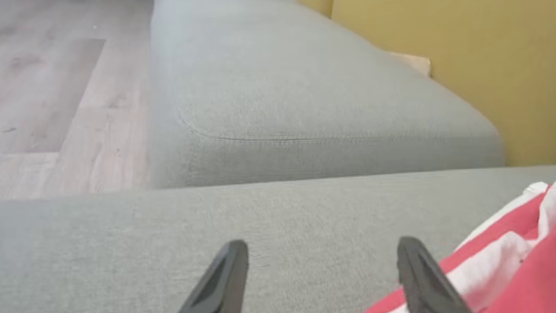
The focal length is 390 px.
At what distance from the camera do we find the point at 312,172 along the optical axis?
0.52 metres

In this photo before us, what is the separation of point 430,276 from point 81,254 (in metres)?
0.22

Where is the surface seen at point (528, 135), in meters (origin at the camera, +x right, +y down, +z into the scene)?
(0.436, -0.040, 0.638)

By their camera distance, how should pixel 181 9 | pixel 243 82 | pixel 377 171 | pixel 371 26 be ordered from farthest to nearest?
pixel 371 26
pixel 181 9
pixel 243 82
pixel 377 171

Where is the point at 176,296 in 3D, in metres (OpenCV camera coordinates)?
(-0.054, 0.075, 0.202)

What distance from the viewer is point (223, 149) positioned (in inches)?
19.53

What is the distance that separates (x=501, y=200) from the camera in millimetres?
329

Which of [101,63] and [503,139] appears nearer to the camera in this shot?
[503,139]

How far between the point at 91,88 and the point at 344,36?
38.10 inches

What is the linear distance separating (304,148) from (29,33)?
205.9 centimetres

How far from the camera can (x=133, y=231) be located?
25.8 centimetres

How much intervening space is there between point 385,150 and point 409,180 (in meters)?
0.19

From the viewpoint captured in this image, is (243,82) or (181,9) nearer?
(243,82)

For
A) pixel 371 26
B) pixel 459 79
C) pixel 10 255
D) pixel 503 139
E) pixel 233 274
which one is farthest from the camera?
pixel 371 26

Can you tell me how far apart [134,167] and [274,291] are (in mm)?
910

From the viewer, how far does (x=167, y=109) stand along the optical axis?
593 mm

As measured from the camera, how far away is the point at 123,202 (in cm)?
29.8

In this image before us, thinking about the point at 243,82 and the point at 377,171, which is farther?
the point at 243,82

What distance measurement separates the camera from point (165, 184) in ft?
1.75

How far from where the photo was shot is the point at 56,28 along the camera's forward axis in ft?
7.18

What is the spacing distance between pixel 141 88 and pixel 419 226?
4.704 feet

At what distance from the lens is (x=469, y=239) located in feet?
0.82

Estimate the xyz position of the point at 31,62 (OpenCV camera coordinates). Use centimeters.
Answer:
(-97.4, -36.5, 168.1)
